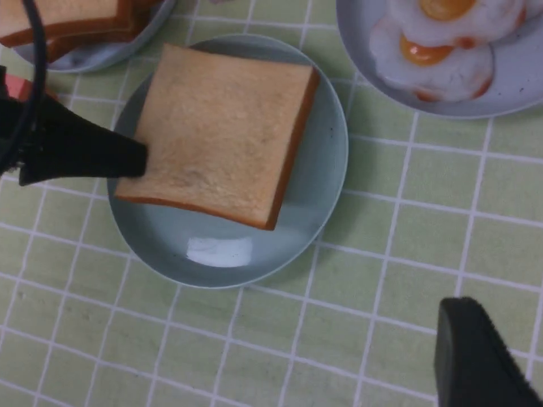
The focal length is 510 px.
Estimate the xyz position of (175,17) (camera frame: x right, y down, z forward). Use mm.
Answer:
(-78, -152, 432)

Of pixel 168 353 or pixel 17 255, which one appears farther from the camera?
pixel 17 255

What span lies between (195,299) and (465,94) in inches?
9.20

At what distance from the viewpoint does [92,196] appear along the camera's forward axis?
425 millimetres

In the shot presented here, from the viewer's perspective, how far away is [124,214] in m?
0.395

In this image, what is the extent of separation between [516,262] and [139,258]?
0.255 metres

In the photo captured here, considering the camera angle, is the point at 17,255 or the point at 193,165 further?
the point at 17,255

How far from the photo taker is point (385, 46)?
1.164 ft

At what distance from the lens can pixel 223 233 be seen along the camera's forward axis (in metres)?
0.378

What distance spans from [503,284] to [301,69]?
0.188 metres

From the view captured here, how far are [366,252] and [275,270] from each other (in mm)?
62

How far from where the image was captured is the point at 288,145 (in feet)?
1.094

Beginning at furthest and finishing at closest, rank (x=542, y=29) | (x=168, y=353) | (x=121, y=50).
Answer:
(x=121, y=50) > (x=168, y=353) > (x=542, y=29)

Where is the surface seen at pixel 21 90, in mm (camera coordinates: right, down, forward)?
(-198, -90, 429)

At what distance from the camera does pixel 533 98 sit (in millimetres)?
311

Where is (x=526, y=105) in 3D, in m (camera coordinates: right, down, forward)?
(0.155, -0.059, 0.303)

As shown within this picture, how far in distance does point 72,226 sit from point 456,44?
320 mm

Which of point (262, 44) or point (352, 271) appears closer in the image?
point (352, 271)

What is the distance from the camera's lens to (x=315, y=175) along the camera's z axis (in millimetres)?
359

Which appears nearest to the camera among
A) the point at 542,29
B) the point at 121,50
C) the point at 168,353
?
the point at 542,29

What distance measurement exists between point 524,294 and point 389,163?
0.118 m

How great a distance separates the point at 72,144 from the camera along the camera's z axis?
329 mm

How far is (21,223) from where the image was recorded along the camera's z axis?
0.444 meters
